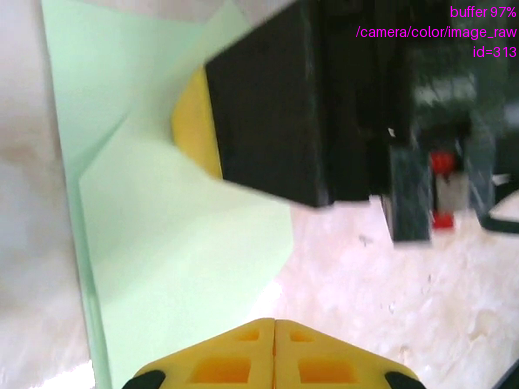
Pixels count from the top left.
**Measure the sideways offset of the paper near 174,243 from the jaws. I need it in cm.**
4.2 centimeters to the left

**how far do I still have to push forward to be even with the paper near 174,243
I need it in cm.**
approx. 5.1 centimeters

